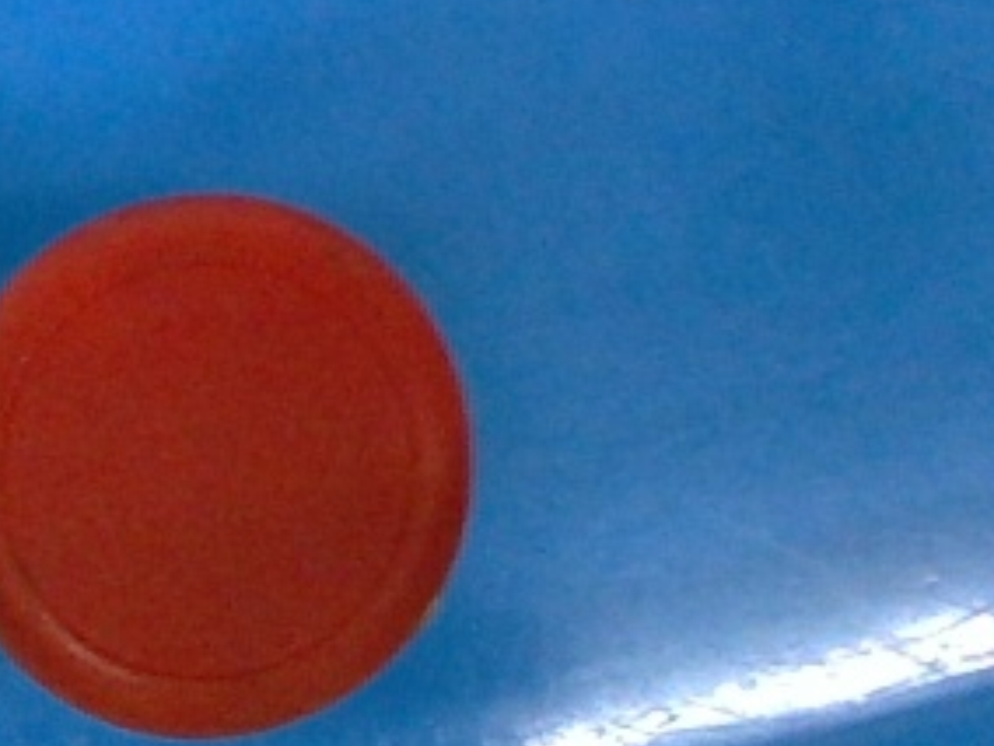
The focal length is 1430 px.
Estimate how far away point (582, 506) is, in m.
0.174
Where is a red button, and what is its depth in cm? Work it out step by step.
Pixel: (208, 464)
Opposite edges: (206, 197), (206, 737)
Span in pixels = 737 - 197 = 540 px
Actual span ≈ 3.6 cm
Depth = focal length × actual span / span in pixels = 1430 × 3.6 / 540 = 9.5 cm
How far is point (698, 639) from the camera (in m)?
0.173
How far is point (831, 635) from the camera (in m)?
0.175
